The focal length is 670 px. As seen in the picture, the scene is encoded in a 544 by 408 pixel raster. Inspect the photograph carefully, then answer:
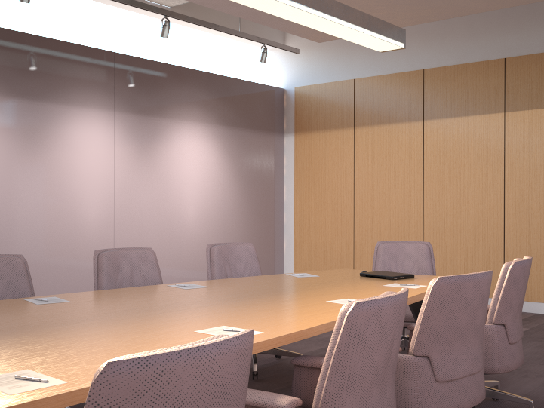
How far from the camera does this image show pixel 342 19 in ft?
13.9

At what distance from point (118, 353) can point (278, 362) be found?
320cm

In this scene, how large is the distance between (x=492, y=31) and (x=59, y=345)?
7133 millimetres

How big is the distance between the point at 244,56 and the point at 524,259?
7.02m

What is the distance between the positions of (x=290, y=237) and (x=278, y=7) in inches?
255

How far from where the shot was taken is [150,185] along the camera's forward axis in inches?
326

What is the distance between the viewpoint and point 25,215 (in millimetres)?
7033

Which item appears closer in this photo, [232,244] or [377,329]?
[377,329]

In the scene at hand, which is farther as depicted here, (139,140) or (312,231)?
(312,231)

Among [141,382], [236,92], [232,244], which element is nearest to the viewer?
[141,382]

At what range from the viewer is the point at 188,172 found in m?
8.74

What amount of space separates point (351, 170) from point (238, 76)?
221 cm

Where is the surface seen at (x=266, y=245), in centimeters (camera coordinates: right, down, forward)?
(-8, 62, 992)

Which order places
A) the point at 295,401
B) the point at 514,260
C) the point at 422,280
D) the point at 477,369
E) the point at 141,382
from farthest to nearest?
the point at 422,280
the point at 514,260
the point at 477,369
the point at 295,401
the point at 141,382

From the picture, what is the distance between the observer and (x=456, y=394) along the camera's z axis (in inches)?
117

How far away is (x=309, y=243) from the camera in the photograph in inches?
390

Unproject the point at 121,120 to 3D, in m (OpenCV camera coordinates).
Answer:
(-1.77, -0.98, 7.95)

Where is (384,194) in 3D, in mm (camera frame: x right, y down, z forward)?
(1532, -133, 9066)

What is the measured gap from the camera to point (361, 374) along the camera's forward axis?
217cm

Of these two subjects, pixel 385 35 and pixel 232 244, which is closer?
pixel 385 35

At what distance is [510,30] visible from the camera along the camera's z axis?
26.0 feet

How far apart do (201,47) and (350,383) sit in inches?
309

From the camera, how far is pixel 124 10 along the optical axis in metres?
8.38
